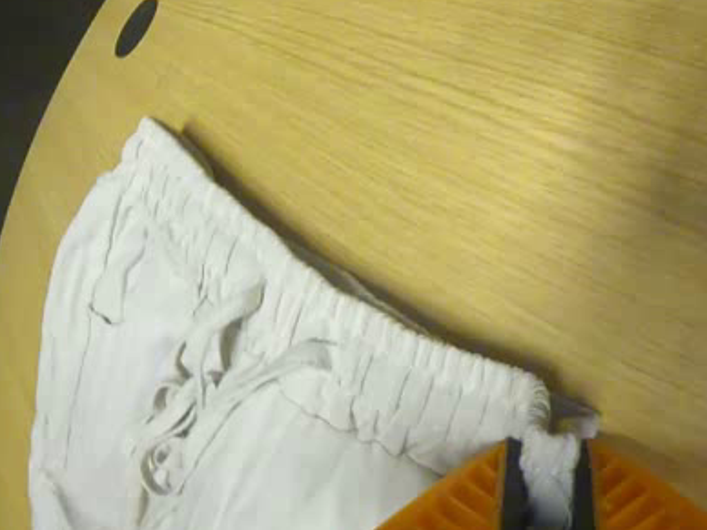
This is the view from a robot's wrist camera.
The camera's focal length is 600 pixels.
1. how about the elastic waistband located at (348, 356), is it farther than 13 cm from the camera
True or false?
true
2. Pixel (155, 397) or pixel (50, 62), farther from camera?
pixel (50, 62)
3. What's the camera depth reading for the trousers located at (188, 447) (cm)?
about 23.4 cm
4. need distance the trousers located at (188, 447) to the elastic waistband located at (348, 356)
Give it in cm.
about 10.7 cm
5. Tell me which of pixel (507, 97) and pixel (183, 476) is more distant from the lens.
pixel (183, 476)
6. Work out how far pixel (704, 423) is from the camera's viewpoint. Give it in cm.
about 12.4 cm
7. how much behind pixel (538, 252) is pixel (296, 377)
Give it in cm.
about 2.8 cm
